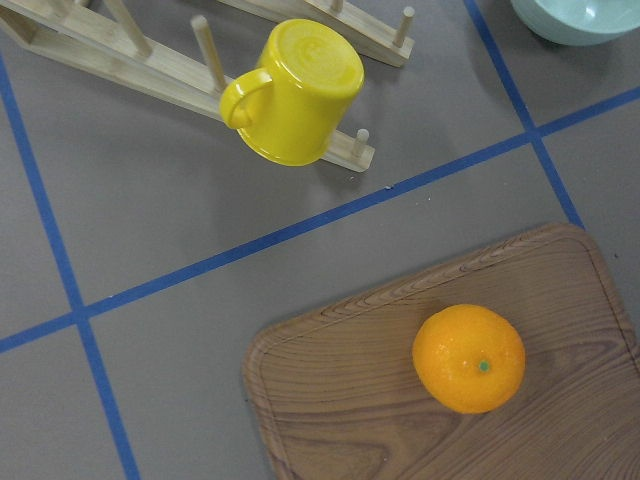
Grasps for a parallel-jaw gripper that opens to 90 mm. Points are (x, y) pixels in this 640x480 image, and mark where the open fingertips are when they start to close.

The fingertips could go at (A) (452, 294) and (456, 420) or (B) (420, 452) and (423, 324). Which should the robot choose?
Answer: A

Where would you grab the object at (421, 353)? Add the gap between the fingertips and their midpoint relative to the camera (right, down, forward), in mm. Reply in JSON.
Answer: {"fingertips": [[452, 420], [474, 294]], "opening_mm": 90, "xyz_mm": [103, 82, 332]}

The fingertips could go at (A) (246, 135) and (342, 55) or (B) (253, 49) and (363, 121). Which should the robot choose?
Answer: B

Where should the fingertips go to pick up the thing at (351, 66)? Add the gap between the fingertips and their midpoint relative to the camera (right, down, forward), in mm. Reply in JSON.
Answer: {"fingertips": [[250, 52], [344, 134]], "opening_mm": 84, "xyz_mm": [-15, -98, 305]}

